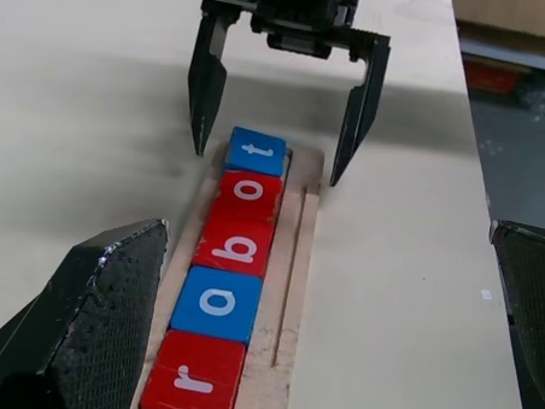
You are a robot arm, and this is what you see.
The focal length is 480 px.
Measured from the camera, the spot at (x=304, y=293) is 212mm away.
Between the spot at (x=330, y=292) and the spot at (x=132, y=234), the nearer to the camera turns out to be the spot at (x=132, y=234).
From the viewpoint of this photo, the spot at (x=440, y=241) is 246mm away.
Measured point to point, the spot at (x=132, y=234) and the spot at (x=304, y=293) are 137mm apart.
The 3D distance between the spot at (x=472, y=190) and the spot at (x=440, y=241) comes to 53mm.
Between the spot at (x=356, y=315) and the spot at (x=34, y=164), the lens is nearest to the spot at (x=356, y=315).
The depth at the spot at (x=472, y=190) is 279mm.
